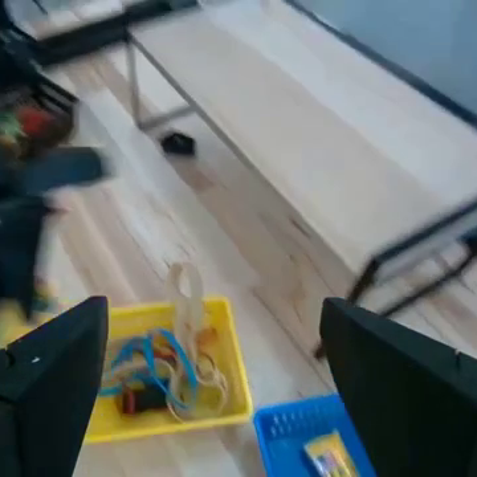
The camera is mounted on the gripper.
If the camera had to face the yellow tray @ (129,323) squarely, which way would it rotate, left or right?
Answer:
left
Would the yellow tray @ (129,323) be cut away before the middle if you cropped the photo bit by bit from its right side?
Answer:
no
